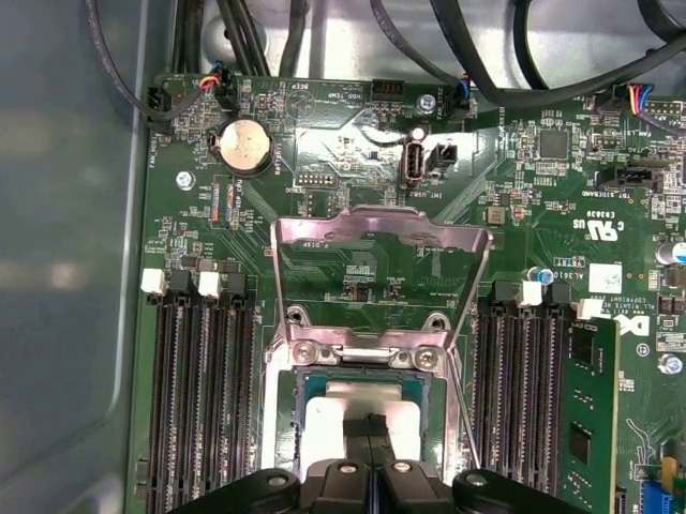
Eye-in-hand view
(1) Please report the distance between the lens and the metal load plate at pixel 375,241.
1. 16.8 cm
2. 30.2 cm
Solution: 1
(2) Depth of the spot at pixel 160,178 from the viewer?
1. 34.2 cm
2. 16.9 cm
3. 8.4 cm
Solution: 2
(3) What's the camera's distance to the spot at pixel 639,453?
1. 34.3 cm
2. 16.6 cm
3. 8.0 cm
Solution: 2
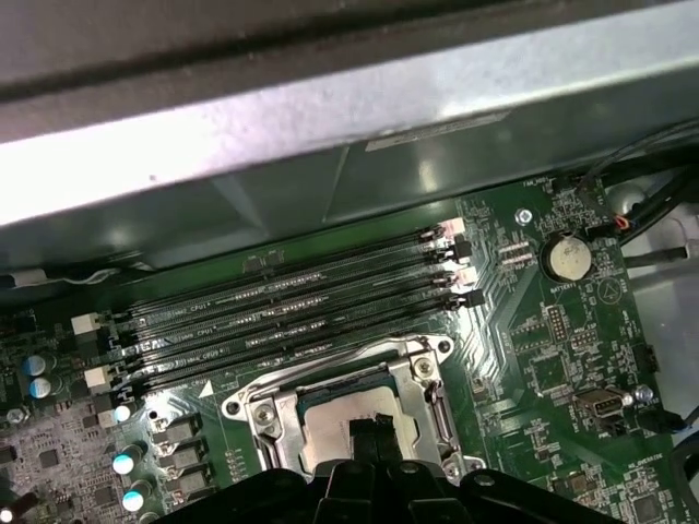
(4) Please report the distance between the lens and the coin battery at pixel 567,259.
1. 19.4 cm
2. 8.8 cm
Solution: 1
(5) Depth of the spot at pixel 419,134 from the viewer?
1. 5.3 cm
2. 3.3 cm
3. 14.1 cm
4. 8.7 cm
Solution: 4
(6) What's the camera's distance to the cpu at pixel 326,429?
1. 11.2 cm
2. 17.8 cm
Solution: 2
